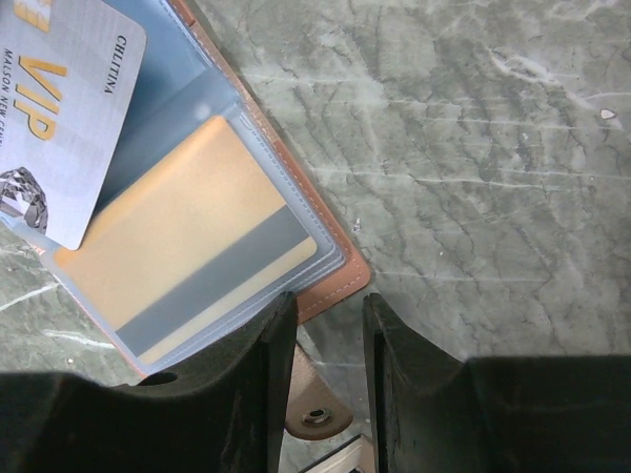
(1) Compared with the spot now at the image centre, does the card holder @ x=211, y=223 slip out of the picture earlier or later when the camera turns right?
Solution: earlier
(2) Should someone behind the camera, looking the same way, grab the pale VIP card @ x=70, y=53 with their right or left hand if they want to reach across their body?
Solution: right
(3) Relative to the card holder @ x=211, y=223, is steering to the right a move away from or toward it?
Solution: away from
